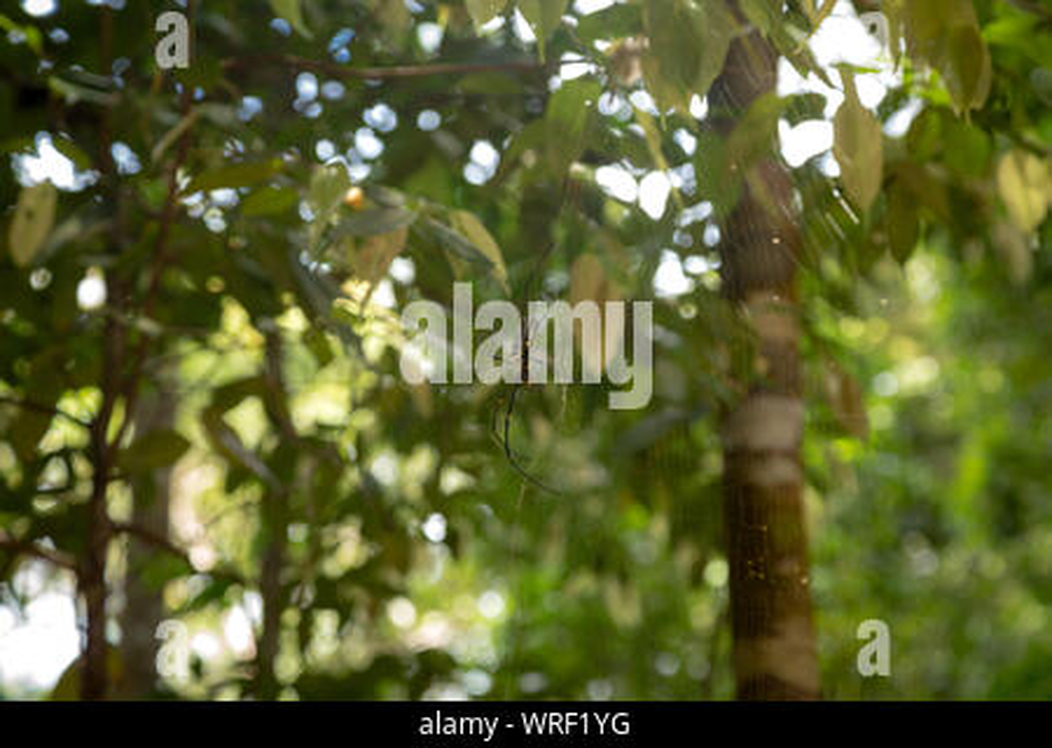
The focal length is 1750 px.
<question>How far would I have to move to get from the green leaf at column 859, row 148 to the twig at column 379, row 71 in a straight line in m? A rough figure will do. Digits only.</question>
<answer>0.7</answer>
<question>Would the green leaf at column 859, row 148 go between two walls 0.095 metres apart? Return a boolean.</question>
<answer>true</answer>
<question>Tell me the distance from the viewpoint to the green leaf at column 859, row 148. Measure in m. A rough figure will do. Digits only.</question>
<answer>1.8</answer>
